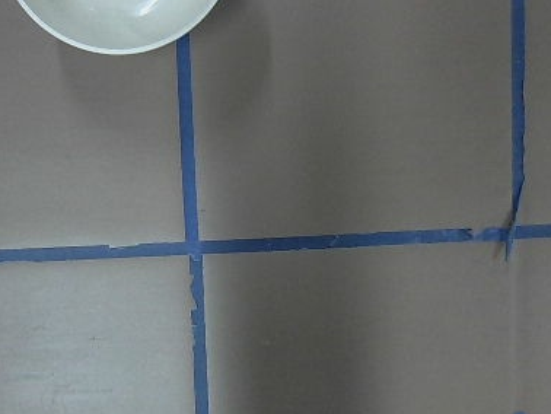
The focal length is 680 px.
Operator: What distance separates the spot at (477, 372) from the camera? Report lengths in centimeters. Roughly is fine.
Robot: 52
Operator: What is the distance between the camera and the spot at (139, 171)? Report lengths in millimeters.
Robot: 493
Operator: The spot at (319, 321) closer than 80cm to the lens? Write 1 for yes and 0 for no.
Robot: 1
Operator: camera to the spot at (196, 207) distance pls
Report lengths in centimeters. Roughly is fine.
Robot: 50
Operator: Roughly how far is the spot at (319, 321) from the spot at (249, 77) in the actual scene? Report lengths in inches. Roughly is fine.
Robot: 7
